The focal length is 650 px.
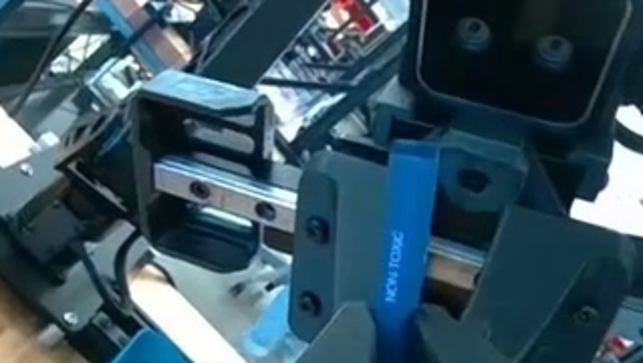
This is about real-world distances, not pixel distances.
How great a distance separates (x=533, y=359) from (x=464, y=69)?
72 mm

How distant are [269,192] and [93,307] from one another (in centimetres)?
34.5

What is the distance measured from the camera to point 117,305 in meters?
0.496

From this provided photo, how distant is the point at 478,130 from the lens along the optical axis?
6.69 inches

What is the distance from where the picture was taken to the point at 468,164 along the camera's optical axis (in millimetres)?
158

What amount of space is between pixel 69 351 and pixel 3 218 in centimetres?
10.7

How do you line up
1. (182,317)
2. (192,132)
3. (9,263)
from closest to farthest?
(192,132), (9,263), (182,317)

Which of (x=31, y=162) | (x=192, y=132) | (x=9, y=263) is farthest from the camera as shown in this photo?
(x=31, y=162)

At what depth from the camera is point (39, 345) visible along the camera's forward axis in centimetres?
44.9

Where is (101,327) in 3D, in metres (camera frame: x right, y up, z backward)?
(-0.164, -0.109, -0.484)

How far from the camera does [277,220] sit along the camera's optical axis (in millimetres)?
188

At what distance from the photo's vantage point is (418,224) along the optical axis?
0.316 feet

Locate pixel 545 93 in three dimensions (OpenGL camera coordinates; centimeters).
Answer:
(5.5, 2.1, -16.0)

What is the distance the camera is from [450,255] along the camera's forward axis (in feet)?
0.520

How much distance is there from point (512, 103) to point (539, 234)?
0.121 feet

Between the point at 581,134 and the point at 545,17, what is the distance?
32mm

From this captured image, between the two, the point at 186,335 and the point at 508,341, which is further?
the point at 186,335

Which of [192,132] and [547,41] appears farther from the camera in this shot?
[192,132]

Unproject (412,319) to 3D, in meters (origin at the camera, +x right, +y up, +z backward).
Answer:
(0.014, -0.021, -0.100)

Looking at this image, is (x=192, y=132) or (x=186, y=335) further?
(x=186, y=335)

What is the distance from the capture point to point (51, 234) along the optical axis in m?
0.473

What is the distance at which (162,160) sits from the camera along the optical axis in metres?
0.201

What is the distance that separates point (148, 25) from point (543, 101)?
150.2cm
